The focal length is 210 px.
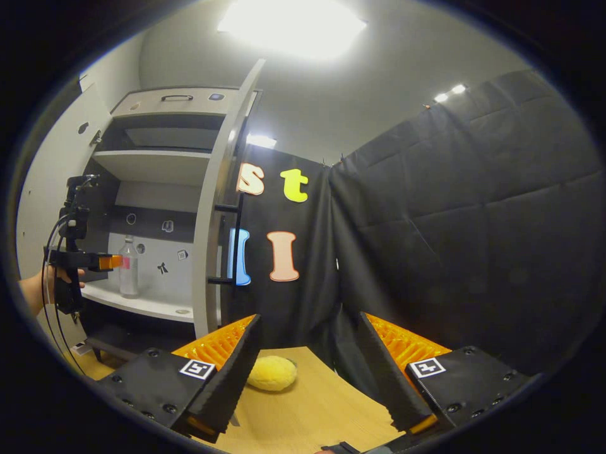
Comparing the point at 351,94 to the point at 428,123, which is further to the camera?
the point at 351,94

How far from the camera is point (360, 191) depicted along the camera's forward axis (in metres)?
1.114

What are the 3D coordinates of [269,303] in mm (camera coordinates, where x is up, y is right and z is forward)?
(-461, -178, 988)

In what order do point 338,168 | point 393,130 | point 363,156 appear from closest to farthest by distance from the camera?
point 393,130, point 363,156, point 338,168

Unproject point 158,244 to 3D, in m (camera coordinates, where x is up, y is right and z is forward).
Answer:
(-0.076, -0.568, 0.637)

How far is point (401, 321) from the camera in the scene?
2.349ft

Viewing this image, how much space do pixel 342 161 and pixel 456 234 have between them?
985mm

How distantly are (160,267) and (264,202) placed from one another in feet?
2.349

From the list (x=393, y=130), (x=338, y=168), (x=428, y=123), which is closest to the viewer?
(x=428, y=123)

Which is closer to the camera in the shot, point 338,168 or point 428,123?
point 428,123

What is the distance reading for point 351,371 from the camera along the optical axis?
746 mm

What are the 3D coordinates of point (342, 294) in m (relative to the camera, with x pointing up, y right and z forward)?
(-0.443, 0.228, 1.093)

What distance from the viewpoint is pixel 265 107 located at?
1848mm

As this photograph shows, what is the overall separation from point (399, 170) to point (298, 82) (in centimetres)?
168.7

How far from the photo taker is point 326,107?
1833 mm

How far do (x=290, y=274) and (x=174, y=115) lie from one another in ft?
3.338

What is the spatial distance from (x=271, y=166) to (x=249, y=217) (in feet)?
1.447

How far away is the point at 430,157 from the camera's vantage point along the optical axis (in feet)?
2.320

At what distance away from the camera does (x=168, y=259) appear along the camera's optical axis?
2.123 feet

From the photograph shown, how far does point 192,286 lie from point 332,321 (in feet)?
3.469

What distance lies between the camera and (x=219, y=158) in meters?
0.225

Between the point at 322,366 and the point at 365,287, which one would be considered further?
the point at 365,287

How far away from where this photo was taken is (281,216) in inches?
46.65
